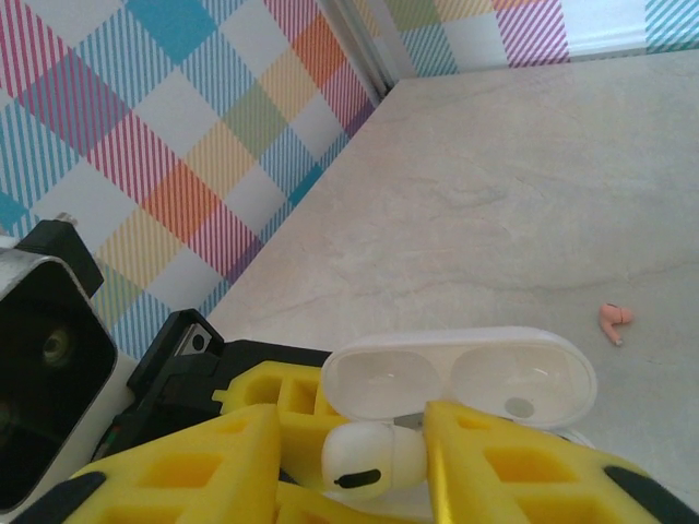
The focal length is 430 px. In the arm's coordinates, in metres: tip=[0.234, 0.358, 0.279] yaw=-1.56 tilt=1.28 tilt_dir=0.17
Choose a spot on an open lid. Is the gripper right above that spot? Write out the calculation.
Open lid: pixel (459, 377)
Where the gripper would land: (357, 430)
Error right in the image ~ 0.024 m
Error up in the image ~ 0.008 m
Image right, in the arm's axes = (cos(yaw), sin(yaw)) = (cos(-1.56), sin(-1.56)) = (0.011, -1.000)
Image up, in the arm's axes = (-sin(yaw), cos(yaw)) = (1.000, 0.011)
Move = error right * image right + error up * image up = 0.024 * (0.011, -1.000) + 0.008 * (1.000, 0.011) = (0.008, -0.024) m
Target = tip + move = (0.234, 0.358) + (0.008, -0.024) = (0.242, 0.334) m
Distance to move = sqrt(0.008**2 + (-0.024)**2) = 0.025 m
Lined up (within 0.02 m)? 0.025 >= 0.02, so no
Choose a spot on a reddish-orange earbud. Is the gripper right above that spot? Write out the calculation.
Reddish-orange earbud: pixel (614, 319)
Where the gripper would land: (357, 430)
Error right in the image ~ 0.096 m
Error up in the image ~ 0.159 m
Image right, in the arm's axes = (cos(yaw), sin(yaw)) = (cos(-1.56), sin(-1.56)) = (0.011, -1.000)
Image up, in the arm's axes = (-sin(yaw), cos(yaw)) = (1.000, 0.011)
Move = error right * image right + error up * image up = 0.096 * (0.011, -1.000) + 0.159 * (1.000, 0.011) = (0.160, -0.094) m
Target = tip + move = (0.234, 0.358) + (0.160, -0.094) = (0.394, 0.264) m
Distance to move = sqrt(0.160**2 + (-0.094)**2) = 0.186 m
Lined up (within 0.02 m)? 0.186 >= 0.02, so no
